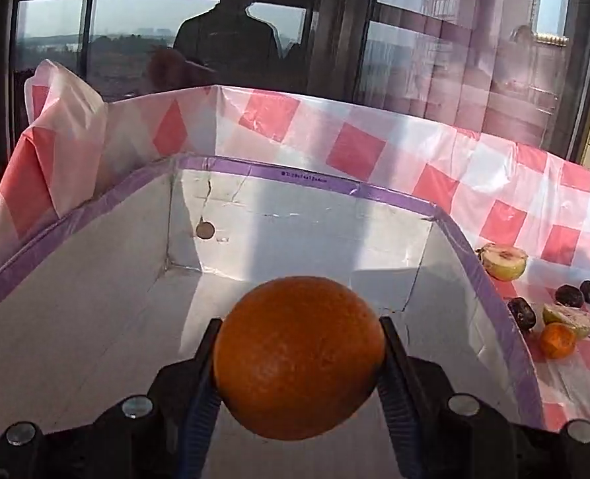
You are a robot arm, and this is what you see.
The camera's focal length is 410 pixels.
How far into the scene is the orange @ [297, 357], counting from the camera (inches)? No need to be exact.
4 inches or so.
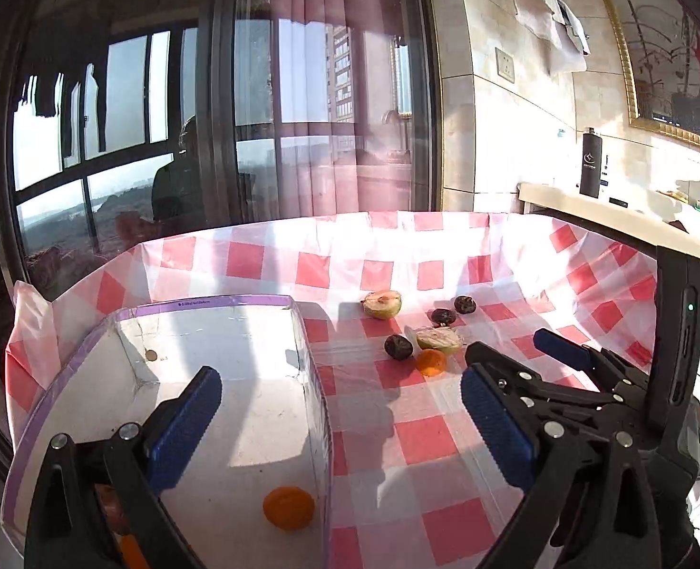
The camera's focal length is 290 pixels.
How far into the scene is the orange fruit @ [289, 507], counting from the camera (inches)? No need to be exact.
7 inches or so.
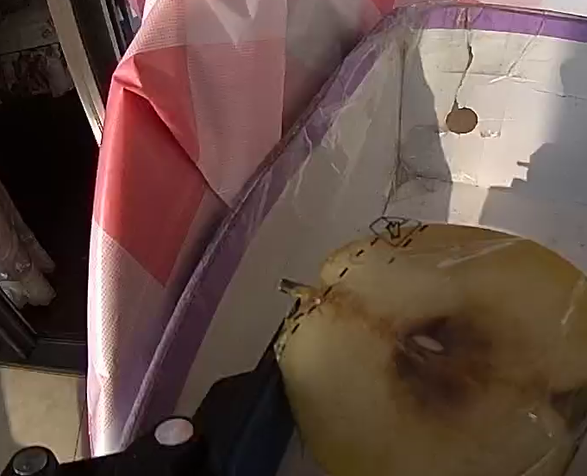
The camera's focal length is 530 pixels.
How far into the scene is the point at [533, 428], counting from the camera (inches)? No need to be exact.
3 inches or so.
